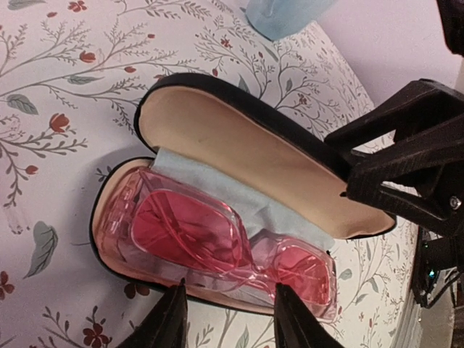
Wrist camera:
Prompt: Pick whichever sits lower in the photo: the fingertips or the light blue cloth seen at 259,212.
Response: the fingertips

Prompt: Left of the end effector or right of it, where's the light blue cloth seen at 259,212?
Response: right

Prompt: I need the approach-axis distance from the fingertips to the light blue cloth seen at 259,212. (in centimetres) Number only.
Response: 4.6

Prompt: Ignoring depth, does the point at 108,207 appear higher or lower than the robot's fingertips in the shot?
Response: higher

